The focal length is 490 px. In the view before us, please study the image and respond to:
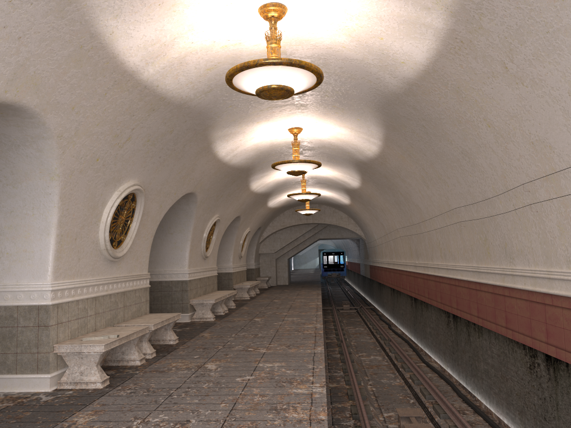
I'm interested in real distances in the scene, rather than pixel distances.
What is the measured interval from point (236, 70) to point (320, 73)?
0.83 metres

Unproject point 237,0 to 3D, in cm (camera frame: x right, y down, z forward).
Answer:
(-47, -211, 489)

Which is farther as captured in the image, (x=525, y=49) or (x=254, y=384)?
(x=254, y=384)

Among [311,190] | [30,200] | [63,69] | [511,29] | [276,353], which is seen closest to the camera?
[511,29]

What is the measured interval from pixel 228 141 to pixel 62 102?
4718mm

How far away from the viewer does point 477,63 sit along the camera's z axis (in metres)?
4.77

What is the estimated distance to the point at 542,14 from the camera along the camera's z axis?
3613mm

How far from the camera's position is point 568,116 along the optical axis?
13.6 feet

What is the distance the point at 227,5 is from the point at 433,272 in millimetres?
7707

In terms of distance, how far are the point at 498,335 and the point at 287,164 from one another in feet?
15.5

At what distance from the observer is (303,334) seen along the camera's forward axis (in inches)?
363

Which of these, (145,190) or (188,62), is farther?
(145,190)

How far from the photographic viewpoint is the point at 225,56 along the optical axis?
6.04 metres

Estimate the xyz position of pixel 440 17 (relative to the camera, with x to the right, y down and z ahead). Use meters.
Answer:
(1.41, -1.79, 4.50)

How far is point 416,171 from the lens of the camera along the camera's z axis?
9190 millimetres

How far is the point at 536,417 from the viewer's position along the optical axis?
6.04 meters

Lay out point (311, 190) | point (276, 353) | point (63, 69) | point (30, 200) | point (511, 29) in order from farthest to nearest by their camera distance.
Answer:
point (311, 190)
point (276, 353)
point (30, 200)
point (63, 69)
point (511, 29)

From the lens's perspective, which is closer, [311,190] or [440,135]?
[440,135]

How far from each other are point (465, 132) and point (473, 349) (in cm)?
417

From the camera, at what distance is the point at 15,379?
18.5 ft

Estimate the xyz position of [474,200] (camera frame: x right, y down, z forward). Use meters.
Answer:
(2.76, -0.19, 7.24)

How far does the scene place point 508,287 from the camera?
21.4ft

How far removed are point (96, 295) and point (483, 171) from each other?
546 centimetres
